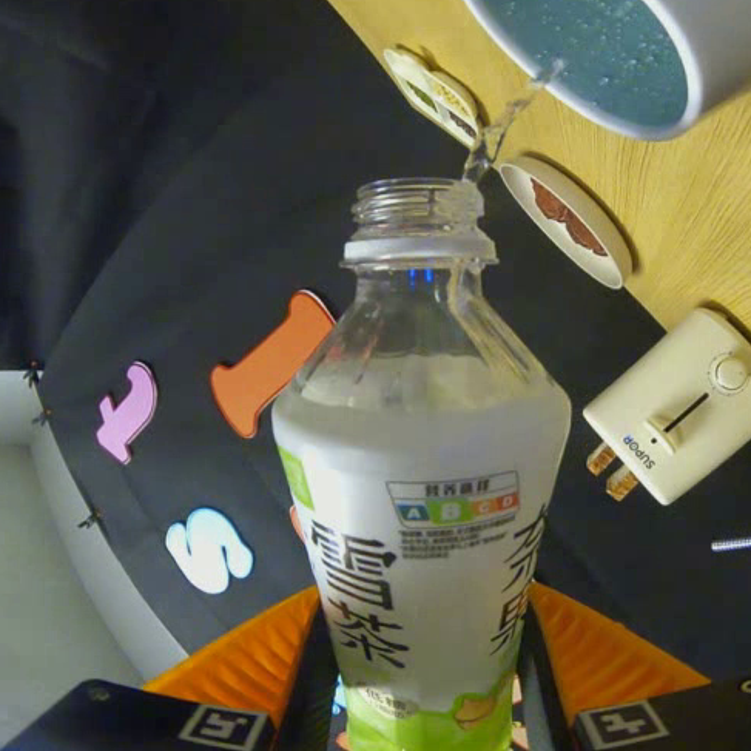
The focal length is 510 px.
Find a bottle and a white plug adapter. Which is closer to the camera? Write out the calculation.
Bottle: at (418, 410), depth ~ 7.9 cm
White plug adapter: at (699, 395), depth ~ 38.6 cm
Comparison: 7.9 < 38.6
Closer to the camera: bottle
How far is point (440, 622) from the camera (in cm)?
8.9
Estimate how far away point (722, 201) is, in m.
0.26
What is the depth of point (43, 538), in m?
2.05
